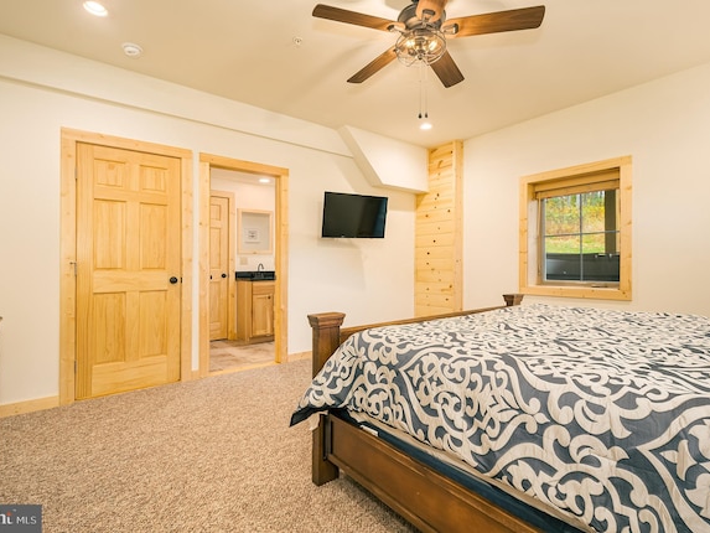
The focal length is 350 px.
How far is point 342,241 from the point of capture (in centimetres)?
436

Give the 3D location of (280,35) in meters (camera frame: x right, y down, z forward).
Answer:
(-0.53, -1.63, 2.48)

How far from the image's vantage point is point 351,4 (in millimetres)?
2175

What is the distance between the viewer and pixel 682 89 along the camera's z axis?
2.93 m

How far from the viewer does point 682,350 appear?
52.6 inches

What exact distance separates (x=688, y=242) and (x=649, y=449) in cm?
306

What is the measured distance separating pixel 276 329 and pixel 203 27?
9.08ft

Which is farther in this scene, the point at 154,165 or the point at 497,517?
the point at 154,165

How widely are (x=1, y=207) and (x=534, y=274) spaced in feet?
15.9

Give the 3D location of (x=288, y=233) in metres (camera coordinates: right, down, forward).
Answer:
(-0.75, -0.37, 3.90)

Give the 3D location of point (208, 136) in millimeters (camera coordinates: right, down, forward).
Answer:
(-1413, -1251, 3375)

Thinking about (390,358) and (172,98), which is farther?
(172,98)

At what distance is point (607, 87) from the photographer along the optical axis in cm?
317

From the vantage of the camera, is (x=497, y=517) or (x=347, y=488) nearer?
(x=497, y=517)

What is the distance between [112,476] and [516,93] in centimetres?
413

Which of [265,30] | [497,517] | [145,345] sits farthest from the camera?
[145,345]

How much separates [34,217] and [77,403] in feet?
4.77

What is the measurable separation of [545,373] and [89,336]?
325 centimetres

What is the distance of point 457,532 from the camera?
1.14 m

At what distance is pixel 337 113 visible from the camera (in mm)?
3758

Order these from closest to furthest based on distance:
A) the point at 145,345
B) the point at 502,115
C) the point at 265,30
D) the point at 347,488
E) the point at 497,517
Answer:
1. the point at 497,517
2. the point at 347,488
3. the point at 265,30
4. the point at 145,345
5. the point at 502,115

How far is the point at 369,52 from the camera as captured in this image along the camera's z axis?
2675mm

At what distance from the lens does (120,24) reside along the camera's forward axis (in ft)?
7.74
